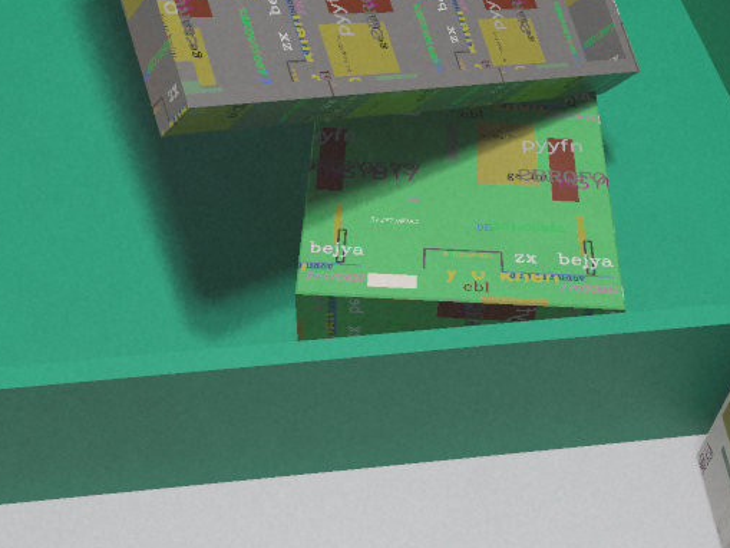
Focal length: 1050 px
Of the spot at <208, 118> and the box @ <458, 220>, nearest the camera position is the spot at <208, 118>.
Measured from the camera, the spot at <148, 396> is 35cm away.
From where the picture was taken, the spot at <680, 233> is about 48cm away.
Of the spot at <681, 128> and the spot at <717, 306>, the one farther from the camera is the spot at <681, 128>.
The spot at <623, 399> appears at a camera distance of 39cm.
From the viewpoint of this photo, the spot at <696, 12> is 57cm away.
